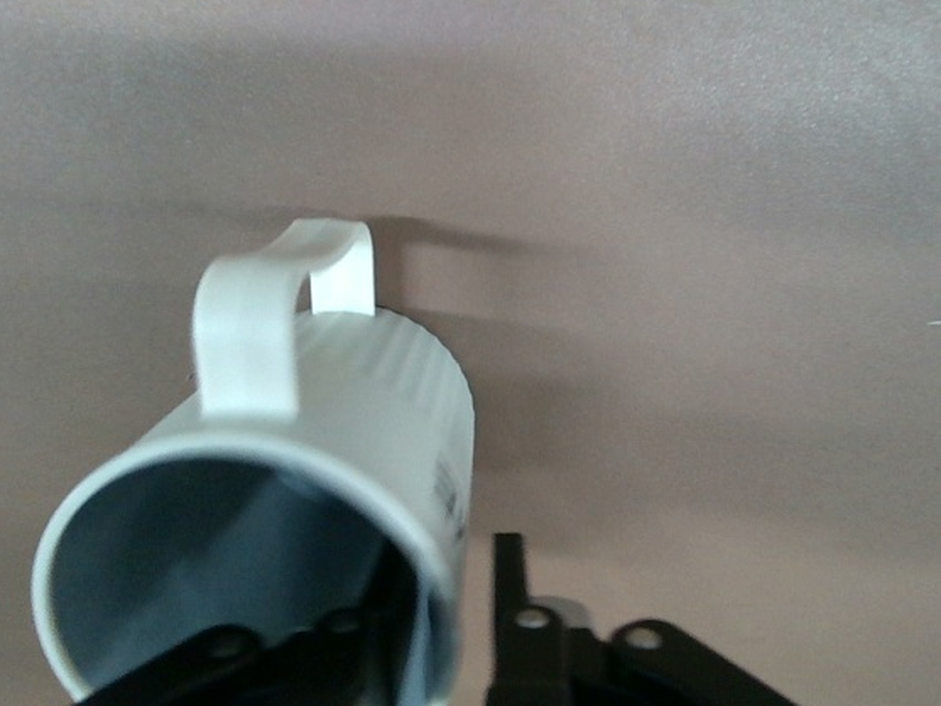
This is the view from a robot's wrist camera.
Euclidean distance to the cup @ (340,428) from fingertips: 54 millimetres
